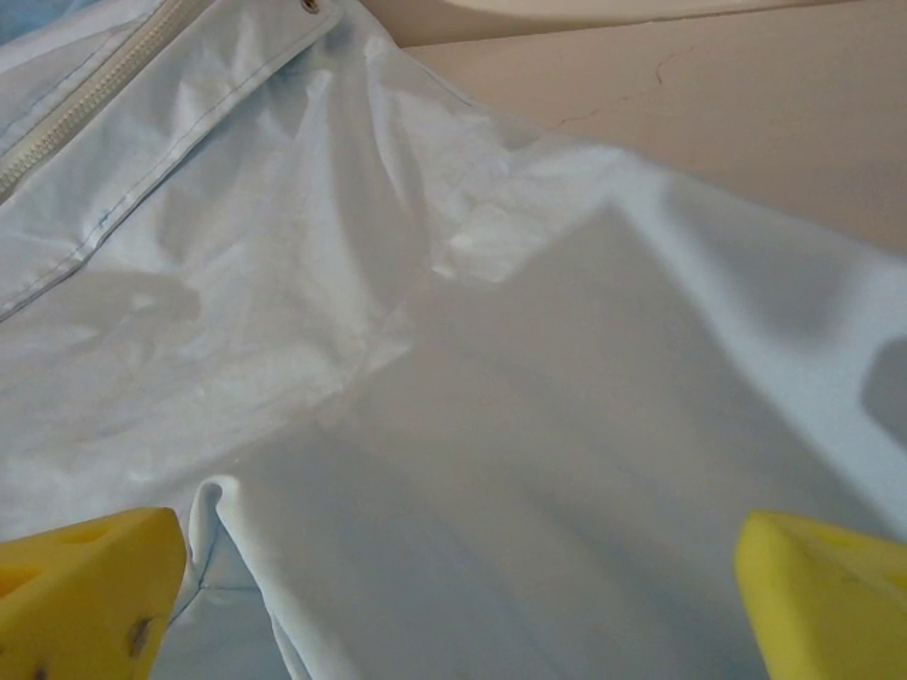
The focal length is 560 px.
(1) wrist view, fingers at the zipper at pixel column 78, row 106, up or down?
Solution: up
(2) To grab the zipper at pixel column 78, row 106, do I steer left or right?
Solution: left
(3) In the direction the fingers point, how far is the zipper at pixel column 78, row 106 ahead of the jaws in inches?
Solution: 8.5
